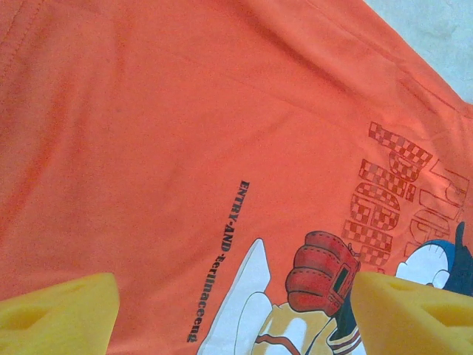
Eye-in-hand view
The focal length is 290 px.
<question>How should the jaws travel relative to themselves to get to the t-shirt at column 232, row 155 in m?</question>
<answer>Left: 0.000 m; up: 0.003 m; forward: 0.107 m.</answer>
